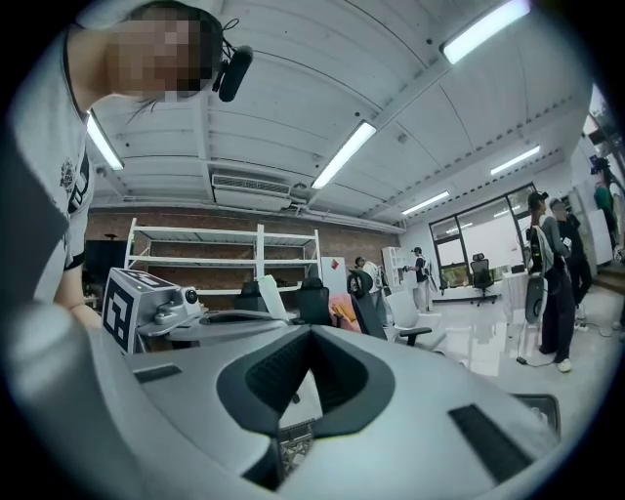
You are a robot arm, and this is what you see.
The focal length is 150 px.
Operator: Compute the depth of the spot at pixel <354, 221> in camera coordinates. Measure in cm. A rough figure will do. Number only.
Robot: 307
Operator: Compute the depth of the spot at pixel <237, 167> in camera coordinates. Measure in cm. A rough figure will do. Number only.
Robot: 177
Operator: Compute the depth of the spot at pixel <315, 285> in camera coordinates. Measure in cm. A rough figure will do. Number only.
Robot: 201
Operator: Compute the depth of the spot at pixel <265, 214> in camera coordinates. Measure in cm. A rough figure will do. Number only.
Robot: 250
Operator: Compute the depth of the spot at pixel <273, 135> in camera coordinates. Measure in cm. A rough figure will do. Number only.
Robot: 142
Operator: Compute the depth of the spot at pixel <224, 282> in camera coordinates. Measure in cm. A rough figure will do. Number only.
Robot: 196
